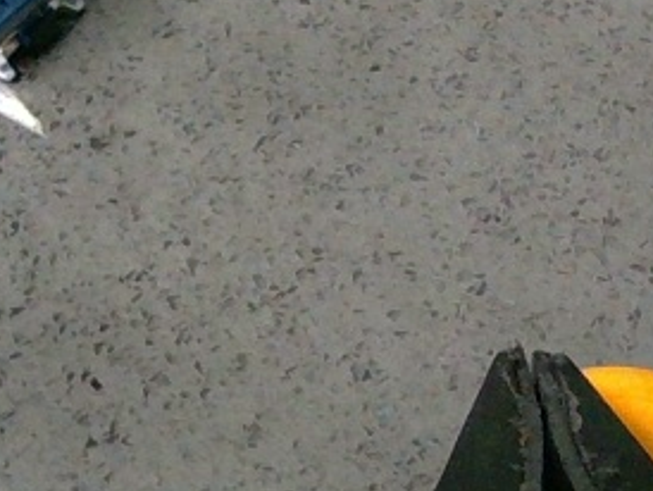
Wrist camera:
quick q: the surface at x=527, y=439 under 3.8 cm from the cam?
No.
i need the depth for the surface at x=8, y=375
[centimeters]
21.0 cm.
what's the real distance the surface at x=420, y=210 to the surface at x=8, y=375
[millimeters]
95 mm.
